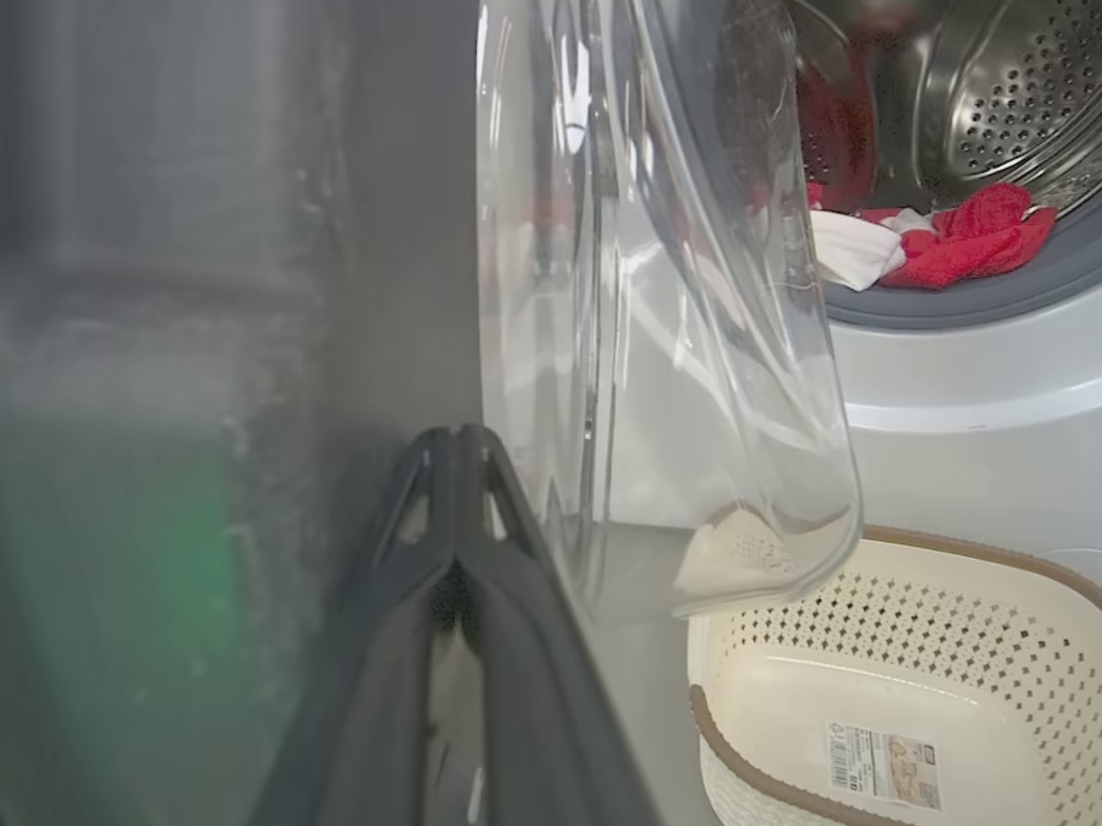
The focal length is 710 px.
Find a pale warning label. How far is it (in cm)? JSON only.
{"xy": [880, 763], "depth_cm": 50.2}
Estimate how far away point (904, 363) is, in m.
0.481
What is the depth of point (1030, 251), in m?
0.440
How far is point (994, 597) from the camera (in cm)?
49.7
